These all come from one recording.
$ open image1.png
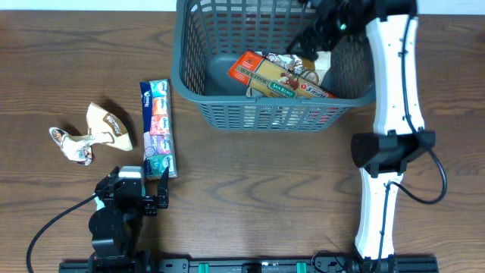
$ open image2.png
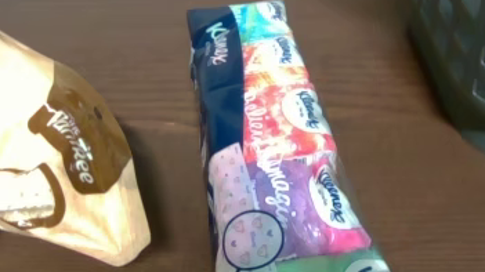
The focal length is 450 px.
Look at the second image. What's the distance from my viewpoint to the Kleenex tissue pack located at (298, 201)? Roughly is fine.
0.20 m

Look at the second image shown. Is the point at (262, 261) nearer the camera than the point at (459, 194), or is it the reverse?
The point at (262, 261)

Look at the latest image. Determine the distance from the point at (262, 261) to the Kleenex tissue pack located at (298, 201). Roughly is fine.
0.03 m

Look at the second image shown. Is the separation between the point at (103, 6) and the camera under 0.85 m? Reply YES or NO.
YES

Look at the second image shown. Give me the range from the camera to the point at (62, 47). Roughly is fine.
0.42 m

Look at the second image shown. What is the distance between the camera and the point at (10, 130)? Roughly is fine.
0.25 m

